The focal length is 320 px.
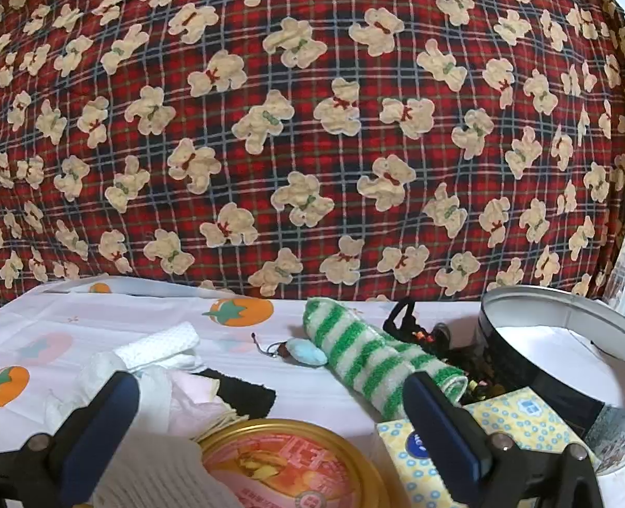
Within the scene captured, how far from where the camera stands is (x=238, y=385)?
24.4 cm

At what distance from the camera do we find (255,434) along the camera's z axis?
145mm

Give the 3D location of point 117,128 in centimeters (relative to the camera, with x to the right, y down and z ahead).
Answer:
(-26.1, -18.3, 35.4)

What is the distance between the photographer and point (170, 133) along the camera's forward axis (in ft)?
1.201

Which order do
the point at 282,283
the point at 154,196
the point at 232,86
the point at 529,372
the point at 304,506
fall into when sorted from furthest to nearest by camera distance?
1. the point at 282,283
2. the point at 154,196
3. the point at 232,86
4. the point at 529,372
5. the point at 304,506

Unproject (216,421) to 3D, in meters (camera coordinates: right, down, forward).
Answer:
(-0.051, 0.092, 0.151)

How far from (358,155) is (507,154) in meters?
0.236

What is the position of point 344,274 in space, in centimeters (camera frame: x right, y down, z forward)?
(4.6, 2.8, 44.4)

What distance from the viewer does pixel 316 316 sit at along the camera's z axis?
321 millimetres

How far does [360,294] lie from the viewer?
18.10 inches

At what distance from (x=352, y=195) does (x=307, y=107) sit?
126 millimetres

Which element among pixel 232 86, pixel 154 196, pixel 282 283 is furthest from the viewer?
pixel 282 283

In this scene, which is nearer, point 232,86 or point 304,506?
point 304,506

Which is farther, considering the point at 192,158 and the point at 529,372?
the point at 192,158

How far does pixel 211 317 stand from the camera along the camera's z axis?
15.76 inches

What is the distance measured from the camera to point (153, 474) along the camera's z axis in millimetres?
89

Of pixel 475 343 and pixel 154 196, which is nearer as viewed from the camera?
pixel 475 343

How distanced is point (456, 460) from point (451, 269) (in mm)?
424

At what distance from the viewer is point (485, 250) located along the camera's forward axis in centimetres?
44.3

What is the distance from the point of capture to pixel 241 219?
40.5 cm

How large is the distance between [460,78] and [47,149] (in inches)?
24.46

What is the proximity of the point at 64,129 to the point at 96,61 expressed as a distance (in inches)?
4.62

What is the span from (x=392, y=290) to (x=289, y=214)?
189 mm
